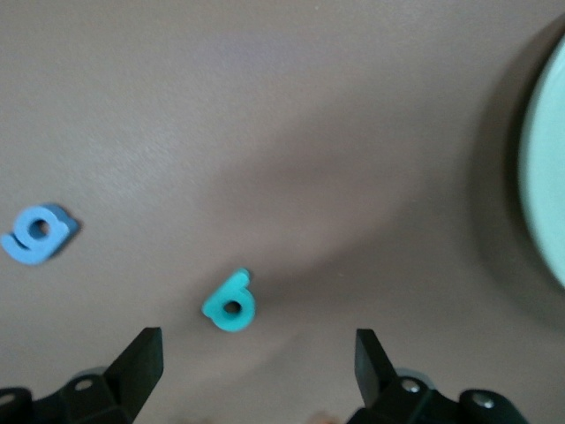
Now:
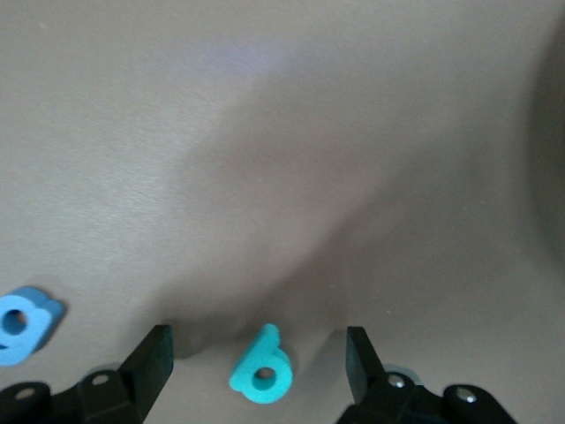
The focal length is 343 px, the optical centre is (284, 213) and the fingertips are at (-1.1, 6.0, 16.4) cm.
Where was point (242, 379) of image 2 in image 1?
[213, 307]
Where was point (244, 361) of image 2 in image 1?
[217, 293]
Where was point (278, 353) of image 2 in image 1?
[245, 292]
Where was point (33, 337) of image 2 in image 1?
[51, 245]
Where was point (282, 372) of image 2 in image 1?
[246, 307]
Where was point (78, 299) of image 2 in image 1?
[91, 222]
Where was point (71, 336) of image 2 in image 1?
[82, 251]
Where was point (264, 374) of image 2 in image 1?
[232, 306]
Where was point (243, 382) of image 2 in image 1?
[213, 310]
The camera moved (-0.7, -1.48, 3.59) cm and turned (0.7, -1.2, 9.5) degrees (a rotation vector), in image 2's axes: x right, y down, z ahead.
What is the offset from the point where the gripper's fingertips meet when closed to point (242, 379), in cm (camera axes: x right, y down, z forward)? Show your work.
In image 1: (213, 307)
Lens distortion: small
Without the rotation = (213, 307) rotated by (-0.7, 1.2, -9.5) degrees = (237, 321)
Shift in y = 321 - 379 = -58 px
Pixels from centre = 321 - 213 = 108 px
Depth = (focal length * move down - pixels from centre * move ahead) / shift = (343 * (-1.48) - 108 * 3.59) / (-58) = (-507.64 - 387.72) / (-58) = -895.36 / (-58) = 15.4 cm
Right of the camera = (x - centre x) * depth / focal length = (242 - 284) * 15.4 / 343 = -1.9 cm
Down from the camera = (y - centre y) * depth / focal length = (379 - 213) * 15.4 / 343 = 7.5 cm
From the fingertips = (right, down, depth) - fingertips = (-1.9, 7.5, 15.4) - (-1.1, 6.0, 16.4) = (-0.8, 1.5, -1.0) cm
Between the fingers? maybe
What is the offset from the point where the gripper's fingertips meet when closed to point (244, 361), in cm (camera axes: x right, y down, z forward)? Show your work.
In image 1: (217, 293)
Lens distortion: small
Without the rotation = (217, 293) rotated by (-0.7, 1.2, -9.5) degrees = (239, 307)
Shift in y = 307 - 361 = -54 px
Pixels from centre = 307 - 213 = 94 px
Depth = (focal length * move down - pixels from centre * move ahead) / shift = (343 * (-1.48) - 94 * 3.59) / (-54) = (-507.64 - 337.46) / (-54) = -845.1 / (-54) = 15.7 cm
Right of the camera = (x - centre x) * depth / focal length = (244 - 284) * 15.7 / 343 = -1.8 cm
Down from the camera = (y - centre y) * depth / focal length = (361 - 213) * 15.7 / 343 = 6.8 cm
From the fingertips = (right, down, depth) - fingertips = (-1.8, 6.8, 15.7) - (-1.1, 6.0, 16.4) = (-0.7, 0.8, -0.7) cm
Between the fingers? yes
